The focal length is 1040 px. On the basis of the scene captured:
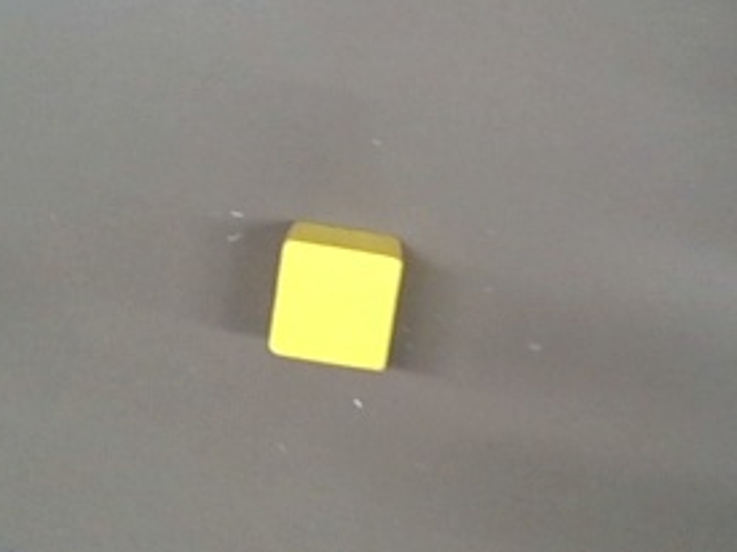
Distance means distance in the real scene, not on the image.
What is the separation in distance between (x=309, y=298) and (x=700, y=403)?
0.20 m

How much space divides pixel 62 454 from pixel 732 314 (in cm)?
32.3

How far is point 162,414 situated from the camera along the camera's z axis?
49.8 centimetres

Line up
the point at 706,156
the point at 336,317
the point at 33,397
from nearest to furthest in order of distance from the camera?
1. the point at 336,317
2. the point at 706,156
3. the point at 33,397

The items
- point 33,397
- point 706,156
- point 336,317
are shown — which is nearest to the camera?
point 336,317

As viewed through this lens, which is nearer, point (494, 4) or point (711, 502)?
point (494, 4)

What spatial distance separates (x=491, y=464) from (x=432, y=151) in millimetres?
153

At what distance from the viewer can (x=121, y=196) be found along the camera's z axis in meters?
0.47

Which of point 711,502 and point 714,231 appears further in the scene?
point 711,502

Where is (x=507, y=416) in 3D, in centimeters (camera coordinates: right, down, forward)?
(6.6, 6.6, 49.6)

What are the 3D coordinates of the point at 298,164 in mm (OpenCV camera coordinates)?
(-31, -51, 470)

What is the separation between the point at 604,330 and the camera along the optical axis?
0.48 metres

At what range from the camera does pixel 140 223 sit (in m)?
0.48

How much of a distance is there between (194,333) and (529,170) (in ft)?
0.56

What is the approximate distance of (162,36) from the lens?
1.501ft

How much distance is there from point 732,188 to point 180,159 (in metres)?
0.25

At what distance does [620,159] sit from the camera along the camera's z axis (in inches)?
18.36

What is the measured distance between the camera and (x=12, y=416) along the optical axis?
50.0cm

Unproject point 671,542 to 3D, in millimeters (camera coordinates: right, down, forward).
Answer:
(148, 129, 509)

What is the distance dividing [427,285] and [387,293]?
5.3 cm

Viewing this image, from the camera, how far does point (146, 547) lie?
1.686 feet

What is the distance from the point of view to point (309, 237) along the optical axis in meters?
0.44
